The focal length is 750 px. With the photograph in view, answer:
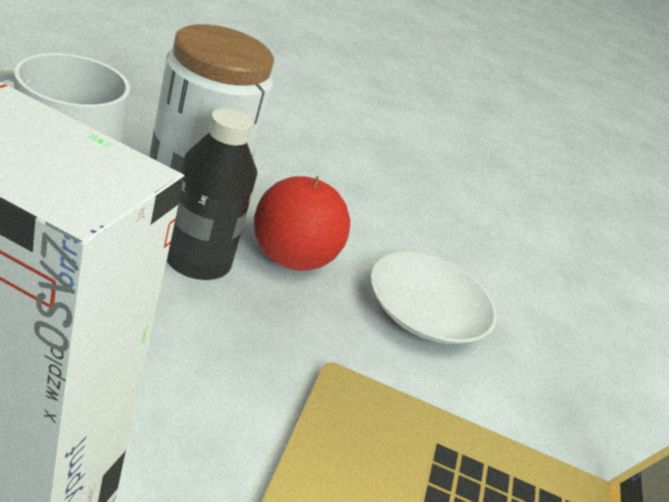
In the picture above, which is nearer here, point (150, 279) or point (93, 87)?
point (150, 279)

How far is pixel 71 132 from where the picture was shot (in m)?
0.295

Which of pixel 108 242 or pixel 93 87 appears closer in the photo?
pixel 108 242

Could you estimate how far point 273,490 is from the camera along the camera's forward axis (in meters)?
0.451

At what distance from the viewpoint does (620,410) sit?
628 millimetres

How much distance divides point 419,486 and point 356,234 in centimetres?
29.0

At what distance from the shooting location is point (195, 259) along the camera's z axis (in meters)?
0.589

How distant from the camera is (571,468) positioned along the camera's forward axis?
539 millimetres

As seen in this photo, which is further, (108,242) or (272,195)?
(272,195)

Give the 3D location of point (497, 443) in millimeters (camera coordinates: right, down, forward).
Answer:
(116, 138, 537)

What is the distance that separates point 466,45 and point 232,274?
820mm

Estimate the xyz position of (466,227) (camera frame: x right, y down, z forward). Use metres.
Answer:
(0.139, -0.025, 0.794)

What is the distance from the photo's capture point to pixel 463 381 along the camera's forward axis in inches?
23.54

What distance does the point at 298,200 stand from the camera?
1.979ft

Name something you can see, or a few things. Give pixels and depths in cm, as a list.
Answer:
- bottle (213, 198): 55.5 cm
- bowl (433, 298): 66.8 cm

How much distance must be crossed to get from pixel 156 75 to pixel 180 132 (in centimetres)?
29.2

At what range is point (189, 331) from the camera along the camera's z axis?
55.2 cm

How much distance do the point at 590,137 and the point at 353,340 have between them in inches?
26.49
